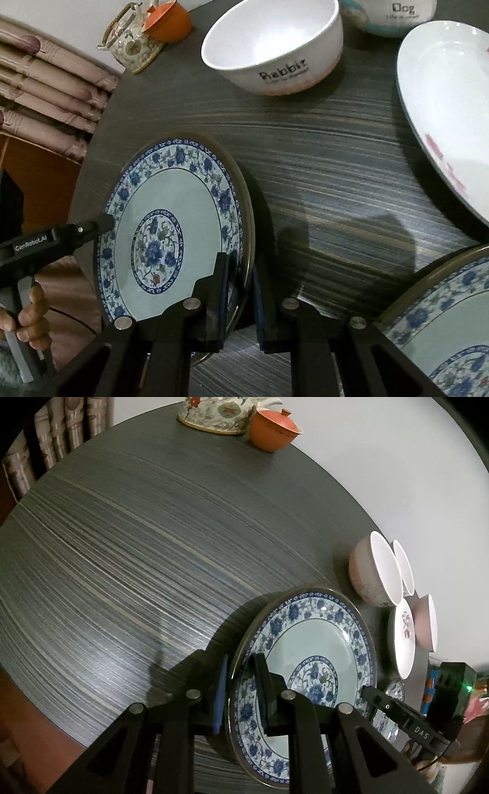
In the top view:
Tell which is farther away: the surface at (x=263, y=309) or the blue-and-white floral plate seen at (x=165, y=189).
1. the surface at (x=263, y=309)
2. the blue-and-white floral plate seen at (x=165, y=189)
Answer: 2
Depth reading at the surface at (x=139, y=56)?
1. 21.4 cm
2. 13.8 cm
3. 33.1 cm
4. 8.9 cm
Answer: 3
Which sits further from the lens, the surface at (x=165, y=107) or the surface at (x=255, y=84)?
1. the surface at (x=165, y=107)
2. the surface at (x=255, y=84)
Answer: 1
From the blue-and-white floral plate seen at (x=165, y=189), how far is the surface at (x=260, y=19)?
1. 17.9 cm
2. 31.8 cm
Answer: 1
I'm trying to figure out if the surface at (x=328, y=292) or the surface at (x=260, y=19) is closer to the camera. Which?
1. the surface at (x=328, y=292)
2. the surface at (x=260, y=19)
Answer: 1
